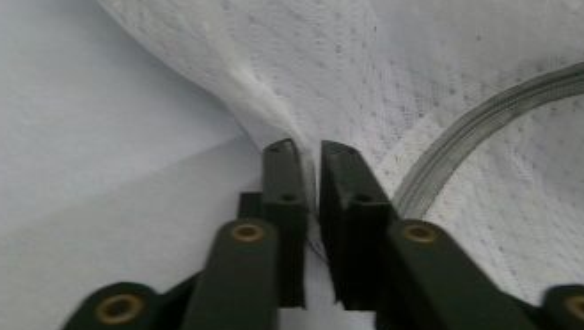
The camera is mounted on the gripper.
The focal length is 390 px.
camera depth of the surface at (55, 155) (centimetres):
9.9
the surface at (190, 247) distance from lens (centimetres):
10.4
Euclidean distance the surface at (190, 247) to the surface at (57, 87) (centimetres):
5.9
3D dist the surface at (55, 155) to the surface at (169, 243) (centimetres):
3.8
the surface at (142, 164) z distance from camera (centimetres):
10.7
